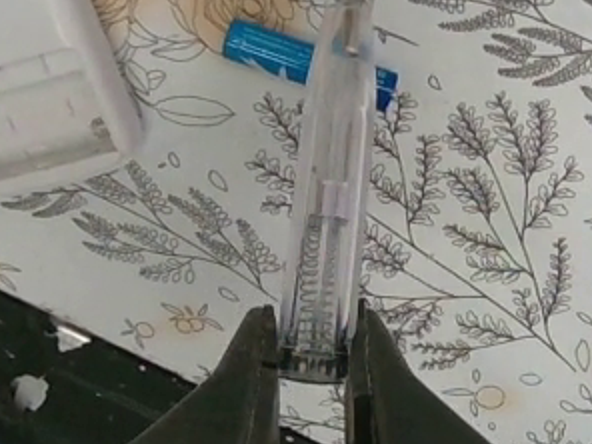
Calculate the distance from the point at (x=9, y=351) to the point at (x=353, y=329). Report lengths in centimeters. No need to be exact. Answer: ~17 cm
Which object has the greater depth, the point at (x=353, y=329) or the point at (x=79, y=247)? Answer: the point at (x=79, y=247)
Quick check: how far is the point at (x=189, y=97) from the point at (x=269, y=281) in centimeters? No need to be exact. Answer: ~6 cm
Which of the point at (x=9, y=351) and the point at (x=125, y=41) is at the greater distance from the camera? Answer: the point at (x=9, y=351)
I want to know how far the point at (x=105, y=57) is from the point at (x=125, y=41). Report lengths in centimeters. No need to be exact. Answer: ~1 cm
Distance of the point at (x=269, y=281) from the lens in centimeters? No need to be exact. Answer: ~23 cm
